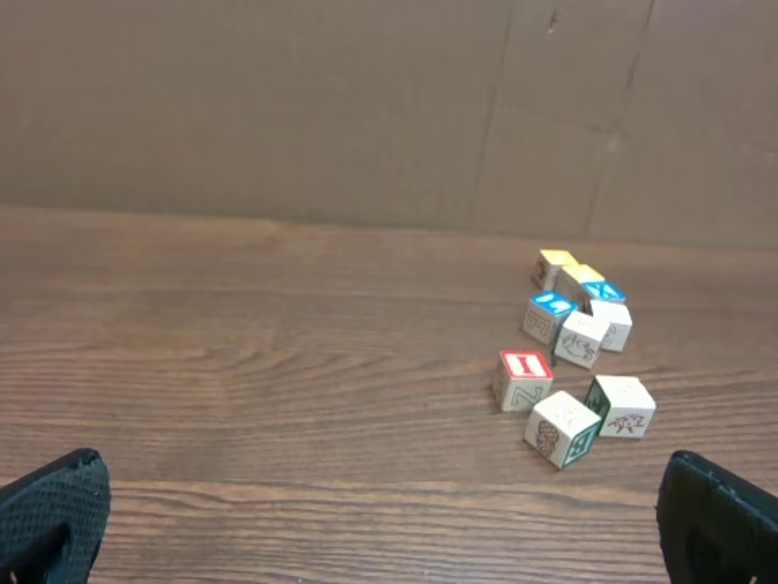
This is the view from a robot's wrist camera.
- If this photo were flipped vertically, would the pale block at (x=577, y=347) appear on the right or left side of the gripper?
= right
- Between the red-and-white block at (x=524, y=380) and the image centre, which has the smaller pixel x-coordinate, the centre or the object?
= the centre
- If the pale block at (x=577, y=347) were pushed to the left in the image, would it end up nearer the photo's centre?
= yes
